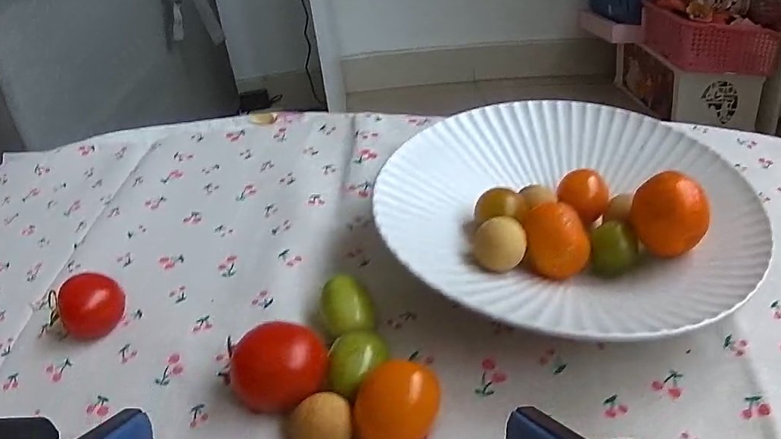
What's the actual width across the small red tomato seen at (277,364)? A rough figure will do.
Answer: Approx. 4 centimeters
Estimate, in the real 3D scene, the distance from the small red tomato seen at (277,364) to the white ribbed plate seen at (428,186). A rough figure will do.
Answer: Approx. 14 centimeters
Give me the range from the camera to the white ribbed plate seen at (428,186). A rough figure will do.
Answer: Approx. 30 centimeters
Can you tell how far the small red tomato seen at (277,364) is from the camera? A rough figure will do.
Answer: Approx. 22 centimeters
